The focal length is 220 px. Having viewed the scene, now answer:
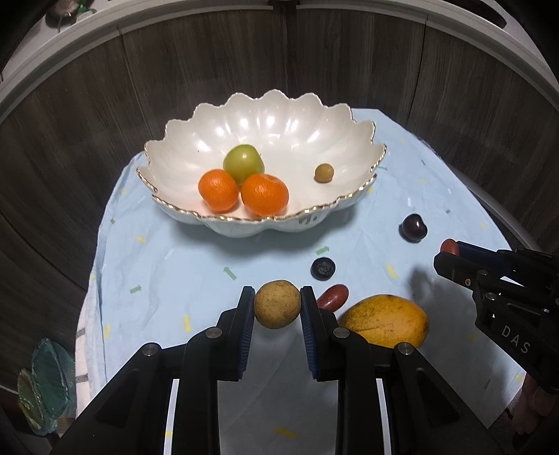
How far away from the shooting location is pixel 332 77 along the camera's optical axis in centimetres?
43.9

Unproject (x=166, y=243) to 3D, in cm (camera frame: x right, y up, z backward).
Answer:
(-11.9, -0.5, -20.9)

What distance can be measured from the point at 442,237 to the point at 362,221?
106 millimetres

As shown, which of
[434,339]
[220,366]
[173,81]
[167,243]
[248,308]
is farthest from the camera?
[173,81]

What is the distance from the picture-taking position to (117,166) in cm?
34.7

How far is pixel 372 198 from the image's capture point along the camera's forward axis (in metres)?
0.240

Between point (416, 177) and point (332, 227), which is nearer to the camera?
point (332, 227)

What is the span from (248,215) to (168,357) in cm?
16.5

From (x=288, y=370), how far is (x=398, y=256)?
149mm

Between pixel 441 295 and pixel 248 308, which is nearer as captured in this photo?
pixel 248 308

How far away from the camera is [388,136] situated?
0.327m

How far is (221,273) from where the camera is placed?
191mm

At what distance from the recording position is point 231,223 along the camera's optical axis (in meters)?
0.140

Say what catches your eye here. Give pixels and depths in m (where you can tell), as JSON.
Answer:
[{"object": "mango", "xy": [384, 320], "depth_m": 0.129}, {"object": "red fruit", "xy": [334, 298], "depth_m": 0.159}, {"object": "small tan fruit", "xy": [324, 172], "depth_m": 0.235}, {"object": "dark cherry", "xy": [414, 228], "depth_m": 0.190}, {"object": "green fruit", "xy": [244, 163], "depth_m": 0.213}, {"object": "green glass dish", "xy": [45, 382]}]

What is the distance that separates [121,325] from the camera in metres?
0.154

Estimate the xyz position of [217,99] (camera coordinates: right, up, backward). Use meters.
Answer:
(-0.148, 0.340, -0.434)

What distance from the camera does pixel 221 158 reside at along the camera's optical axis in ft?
0.944

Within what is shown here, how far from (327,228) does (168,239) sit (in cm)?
17.0
